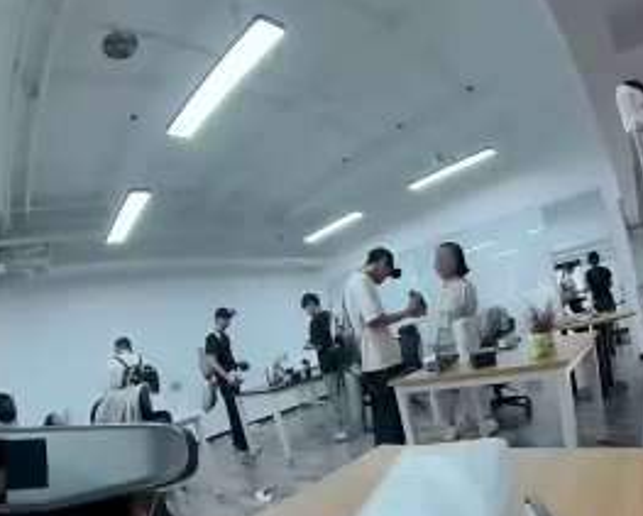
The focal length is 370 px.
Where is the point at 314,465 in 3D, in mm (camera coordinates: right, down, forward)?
(-128, 1846, 3008)

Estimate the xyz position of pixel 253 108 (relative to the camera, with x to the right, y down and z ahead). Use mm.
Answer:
(-760, -1631, 4212)

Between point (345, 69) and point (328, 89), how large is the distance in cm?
33.4

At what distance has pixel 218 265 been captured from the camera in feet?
20.051

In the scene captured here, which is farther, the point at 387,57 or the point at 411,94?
the point at 411,94

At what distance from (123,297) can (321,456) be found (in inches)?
149.57

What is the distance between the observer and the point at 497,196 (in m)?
5.107

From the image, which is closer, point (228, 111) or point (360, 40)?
point (360, 40)

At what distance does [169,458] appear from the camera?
0.449ft

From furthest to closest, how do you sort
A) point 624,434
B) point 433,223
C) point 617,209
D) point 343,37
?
point 433,223, point 617,209, point 343,37, point 624,434

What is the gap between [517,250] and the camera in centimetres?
472.2

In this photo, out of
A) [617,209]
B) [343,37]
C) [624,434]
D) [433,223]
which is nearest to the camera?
[624,434]

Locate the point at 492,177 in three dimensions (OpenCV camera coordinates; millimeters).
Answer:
(2429, -1289, 5214)

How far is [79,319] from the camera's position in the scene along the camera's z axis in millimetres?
4948

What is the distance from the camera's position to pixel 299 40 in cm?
336.3

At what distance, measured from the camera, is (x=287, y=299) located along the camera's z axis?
6.347 m

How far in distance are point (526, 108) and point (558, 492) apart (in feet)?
17.505

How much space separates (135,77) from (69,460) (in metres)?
3.922

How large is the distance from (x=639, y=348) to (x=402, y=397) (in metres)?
4.030

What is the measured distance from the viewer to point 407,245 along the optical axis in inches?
226.10

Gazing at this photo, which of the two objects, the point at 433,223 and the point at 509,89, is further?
the point at 433,223

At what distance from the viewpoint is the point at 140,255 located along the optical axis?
5566 mm

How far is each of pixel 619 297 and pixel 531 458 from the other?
4.956m
